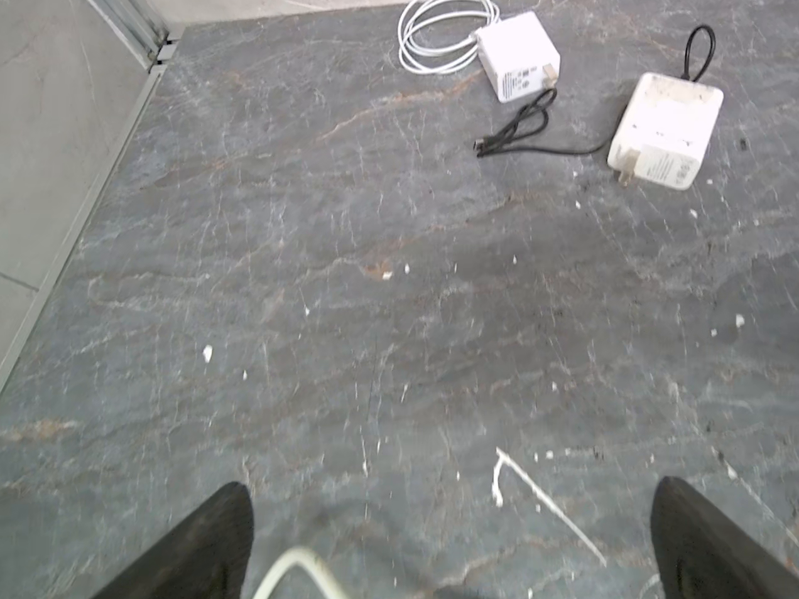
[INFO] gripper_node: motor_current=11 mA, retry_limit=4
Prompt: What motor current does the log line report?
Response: The log line reports a motor current of 11 mA.

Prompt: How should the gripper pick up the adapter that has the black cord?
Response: Grip it by the sides of its white body and avoid pulling on the cord.

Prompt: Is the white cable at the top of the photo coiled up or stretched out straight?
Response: It is coiled up in loops.

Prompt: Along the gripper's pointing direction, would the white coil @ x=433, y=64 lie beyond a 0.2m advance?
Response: Yes.

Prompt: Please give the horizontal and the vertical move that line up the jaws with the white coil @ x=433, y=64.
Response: 0.012m left, 0.072m up.

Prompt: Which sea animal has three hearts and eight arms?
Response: An octopus

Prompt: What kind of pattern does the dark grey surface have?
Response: Marble-like veins

